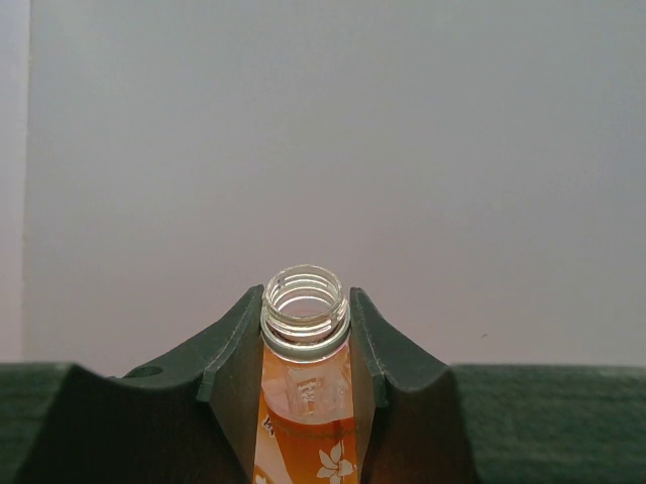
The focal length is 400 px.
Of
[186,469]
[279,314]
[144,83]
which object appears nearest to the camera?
[186,469]

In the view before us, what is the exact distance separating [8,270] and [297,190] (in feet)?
1.21

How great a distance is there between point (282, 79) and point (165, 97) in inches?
5.19

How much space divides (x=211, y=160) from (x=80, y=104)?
162 millimetres

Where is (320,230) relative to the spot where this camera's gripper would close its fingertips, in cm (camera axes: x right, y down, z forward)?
(0.0, -3.7, 29.8)

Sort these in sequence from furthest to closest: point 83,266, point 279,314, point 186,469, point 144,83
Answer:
point 83,266 > point 144,83 > point 279,314 > point 186,469

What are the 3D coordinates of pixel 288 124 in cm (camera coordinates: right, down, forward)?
(-4.1, -13.3, 42.8)

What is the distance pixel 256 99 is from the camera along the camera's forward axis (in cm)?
42.3

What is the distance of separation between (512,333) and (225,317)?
0.40m

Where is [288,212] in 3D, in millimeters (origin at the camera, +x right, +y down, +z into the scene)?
(-43, -39, 446)

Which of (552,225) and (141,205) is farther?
(141,205)

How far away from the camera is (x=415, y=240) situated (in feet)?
1.43

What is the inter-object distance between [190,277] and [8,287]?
231mm

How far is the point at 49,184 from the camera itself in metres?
0.46

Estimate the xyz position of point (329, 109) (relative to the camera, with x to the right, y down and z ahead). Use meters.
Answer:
(0.003, -0.147, 0.421)

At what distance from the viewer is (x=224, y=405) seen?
0.271 ft

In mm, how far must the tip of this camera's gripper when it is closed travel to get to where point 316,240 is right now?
301

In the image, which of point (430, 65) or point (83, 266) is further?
point (83, 266)

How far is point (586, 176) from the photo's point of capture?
1.342 feet

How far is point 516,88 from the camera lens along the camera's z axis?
401 mm

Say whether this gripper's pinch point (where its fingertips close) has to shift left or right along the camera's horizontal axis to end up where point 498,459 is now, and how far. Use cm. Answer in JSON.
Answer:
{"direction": "right", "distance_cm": 2.0}

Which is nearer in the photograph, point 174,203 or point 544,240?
point 544,240

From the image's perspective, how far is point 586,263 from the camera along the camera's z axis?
41.5cm

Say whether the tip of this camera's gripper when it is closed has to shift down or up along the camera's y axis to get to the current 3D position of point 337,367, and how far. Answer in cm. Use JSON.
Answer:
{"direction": "down", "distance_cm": 2.4}

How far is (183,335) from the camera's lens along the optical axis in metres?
0.47

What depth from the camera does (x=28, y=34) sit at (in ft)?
1.43

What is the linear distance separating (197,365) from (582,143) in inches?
18.05
